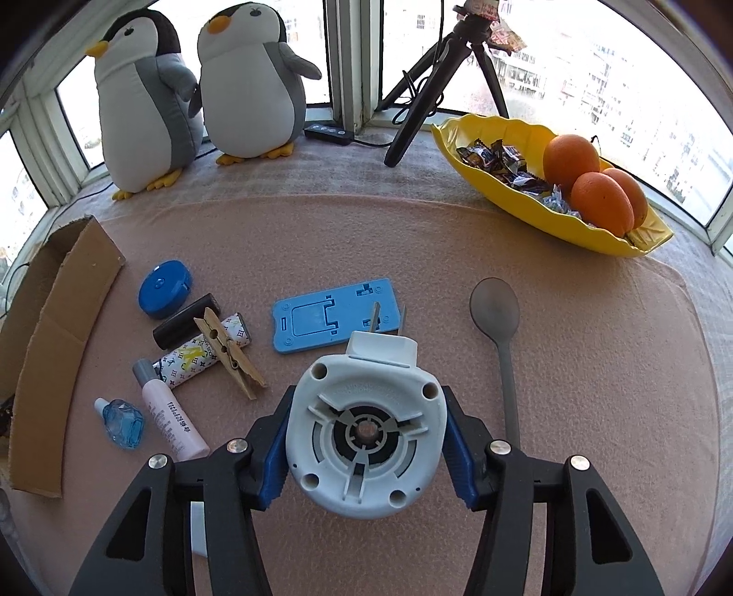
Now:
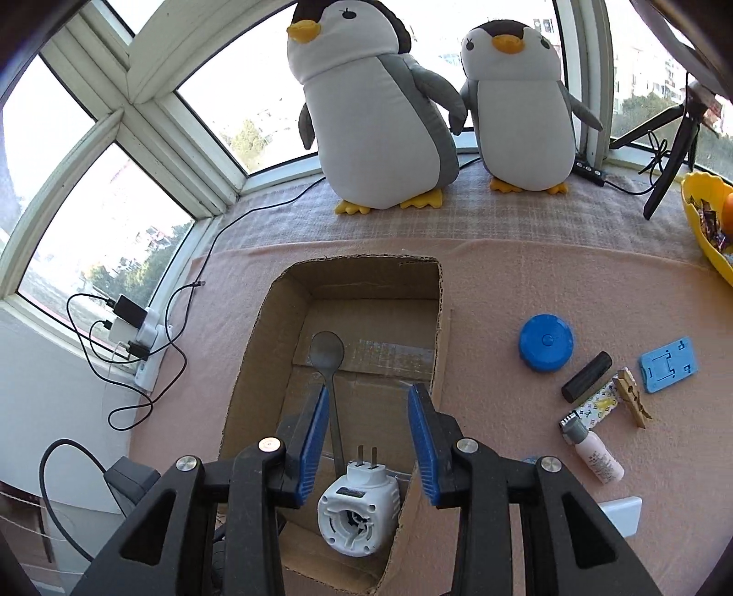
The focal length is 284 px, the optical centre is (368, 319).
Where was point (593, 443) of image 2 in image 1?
[149, 392]
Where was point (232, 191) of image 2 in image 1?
[76, 183]
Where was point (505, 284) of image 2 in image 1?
[168, 240]
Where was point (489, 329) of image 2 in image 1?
[136, 281]
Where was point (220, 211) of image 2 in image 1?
[65, 201]
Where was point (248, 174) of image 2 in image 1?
[90, 168]
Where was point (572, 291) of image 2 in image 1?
[220, 240]
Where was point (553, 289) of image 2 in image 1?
[203, 240]
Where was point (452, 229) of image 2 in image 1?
[165, 202]
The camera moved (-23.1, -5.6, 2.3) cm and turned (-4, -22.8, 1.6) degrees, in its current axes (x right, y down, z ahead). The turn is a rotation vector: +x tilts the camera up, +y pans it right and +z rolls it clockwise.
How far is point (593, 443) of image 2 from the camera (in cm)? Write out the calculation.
In image 1: (149, 392)
Lens distortion: too large to triangulate
Depth: about 14.3 cm
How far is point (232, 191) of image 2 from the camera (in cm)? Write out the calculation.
In image 1: (76, 183)
Lens distortion: too large to triangulate
Depth: about 54.3 cm
